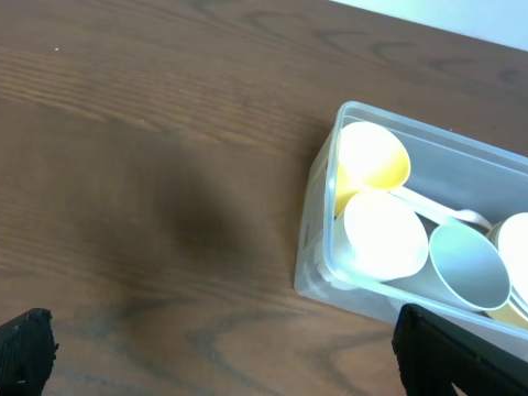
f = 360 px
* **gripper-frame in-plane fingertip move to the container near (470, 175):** right: 27.7 cm, then down: 7.5 cm
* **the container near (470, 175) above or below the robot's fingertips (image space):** above
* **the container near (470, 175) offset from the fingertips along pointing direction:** 28.9 cm
